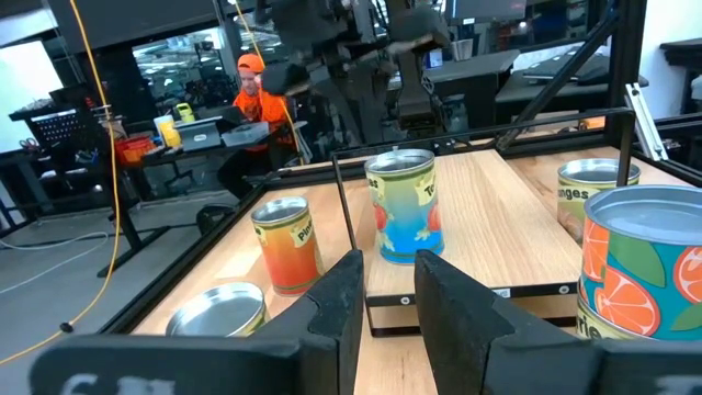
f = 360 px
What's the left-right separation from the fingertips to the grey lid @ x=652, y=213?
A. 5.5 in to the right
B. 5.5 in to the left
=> A
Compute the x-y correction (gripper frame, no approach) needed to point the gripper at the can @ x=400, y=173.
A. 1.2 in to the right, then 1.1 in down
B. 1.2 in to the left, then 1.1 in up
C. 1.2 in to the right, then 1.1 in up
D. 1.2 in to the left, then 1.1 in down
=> A
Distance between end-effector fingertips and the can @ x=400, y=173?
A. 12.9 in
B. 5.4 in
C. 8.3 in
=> C
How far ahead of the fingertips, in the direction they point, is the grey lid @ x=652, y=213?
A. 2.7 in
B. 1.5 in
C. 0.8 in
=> A
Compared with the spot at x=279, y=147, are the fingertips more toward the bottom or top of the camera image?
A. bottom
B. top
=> A
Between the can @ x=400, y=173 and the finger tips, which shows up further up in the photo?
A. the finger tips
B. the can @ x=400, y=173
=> B
